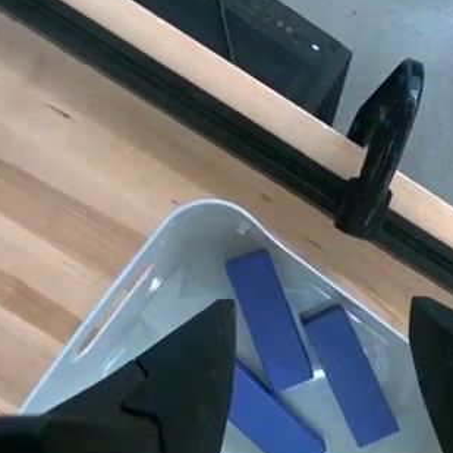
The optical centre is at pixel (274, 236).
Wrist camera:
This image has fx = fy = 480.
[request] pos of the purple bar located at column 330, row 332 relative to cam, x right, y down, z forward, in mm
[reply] 27, 53, 266
